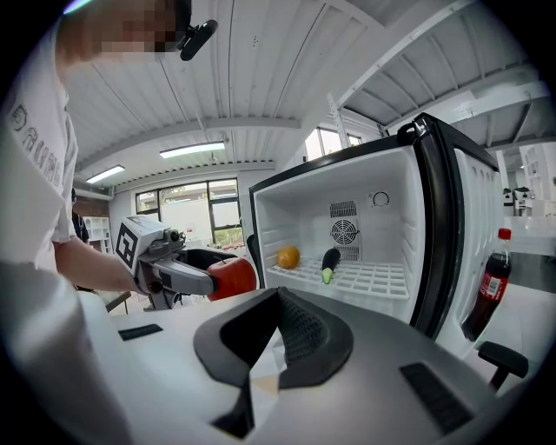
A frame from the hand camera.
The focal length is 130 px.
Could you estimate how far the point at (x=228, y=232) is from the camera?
3.5 meters
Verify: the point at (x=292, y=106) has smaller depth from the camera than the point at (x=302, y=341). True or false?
False
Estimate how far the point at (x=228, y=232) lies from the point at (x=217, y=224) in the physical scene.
0.4 meters
